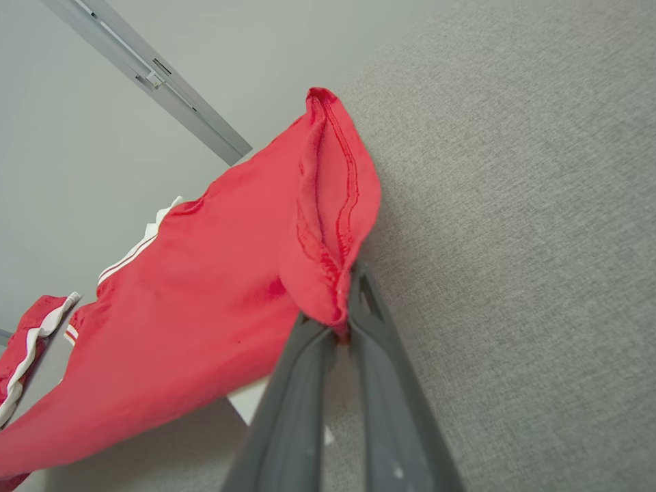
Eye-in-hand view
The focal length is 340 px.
<question>In terms of depth, which comes first from the camera: the spot at pixel (x=106, y=121) or the spot at pixel (x=413, y=137)?
a) the spot at pixel (x=413, y=137)
b) the spot at pixel (x=106, y=121)</question>
<answer>a) the spot at pixel (x=413, y=137)</answer>
<question>Estimate the camera's range to the spot at pixel (x=579, y=185).
a) 154mm
b) 74mm</question>
<answer>a) 154mm</answer>
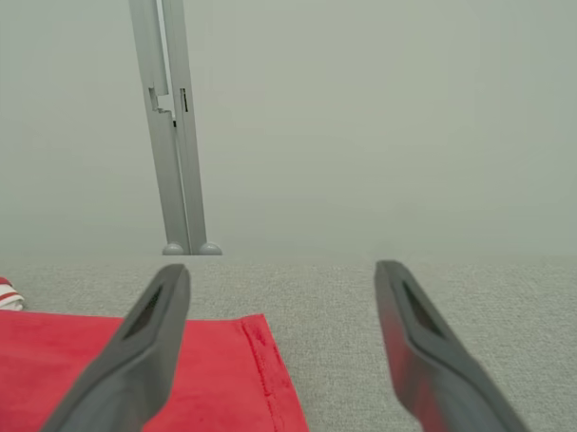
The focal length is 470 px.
<question>In terms of depth, which comes first from the camera: the spot at pixel (x=199, y=134) or the spot at pixel (x=449, y=303)?
a) the spot at pixel (x=449, y=303)
b) the spot at pixel (x=199, y=134)</question>
<answer>a) the spot at pixel (x=449, y=303)</answer>
<question>Estimate the camera's range to the spot at pixel (x=388, y=203).
a) 6567mm
b) 1581mm
c) 3222mm
d) 775mm</question>
<answer>d) 775mm</answer>
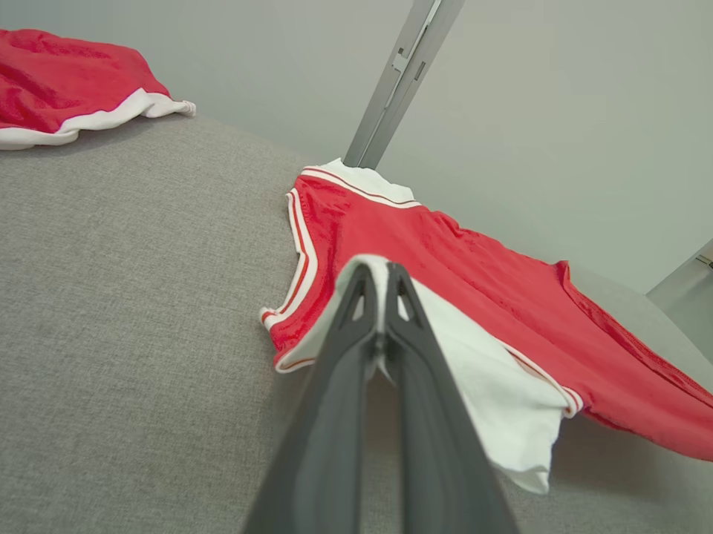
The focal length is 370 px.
<question>In terms of depth, which comes first from the camera: the spot at pixel (x=662, y=483) or the spot at pixel (x=180, y=289)?
a) the spot at pixel (x=180, y=289)
b) the spot at pixel (x=662, y=483)</question>
<answer>a) the spot at pixel (x=180, y=289)</answer>
<question>Estimate the camera's range to the spot at pixel (x=140, y=334).
a) 210mm
b) 112mm</question>
<answer>a) 210mm</answer>
